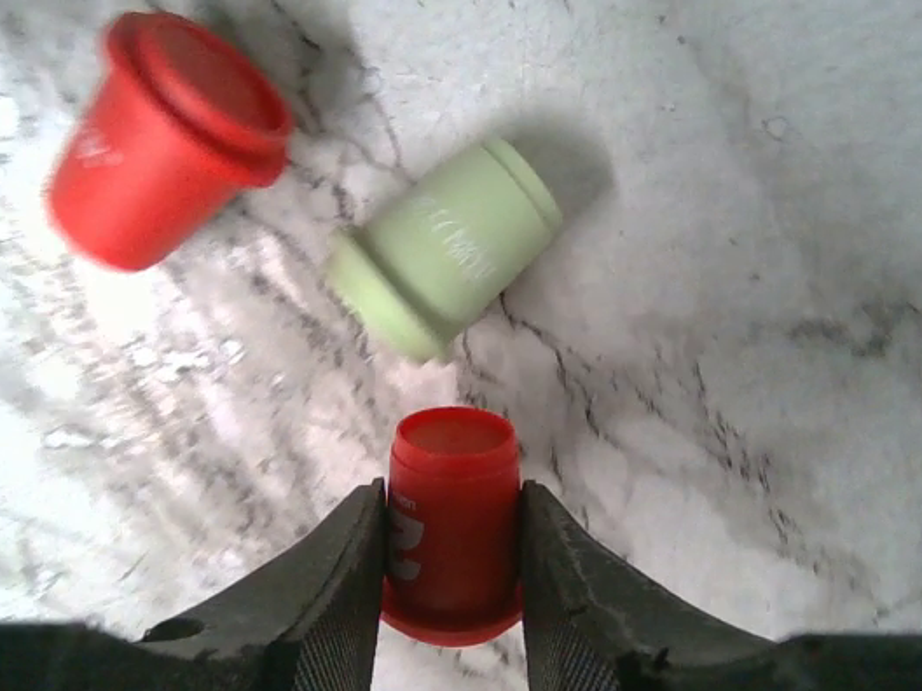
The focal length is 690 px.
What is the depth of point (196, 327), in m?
0.17
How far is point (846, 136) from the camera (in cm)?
15.1
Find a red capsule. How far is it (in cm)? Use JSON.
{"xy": [453, 498], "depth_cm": 12.7}
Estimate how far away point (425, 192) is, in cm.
13.9
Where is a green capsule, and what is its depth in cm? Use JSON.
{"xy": [446, 248], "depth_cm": 13.3}
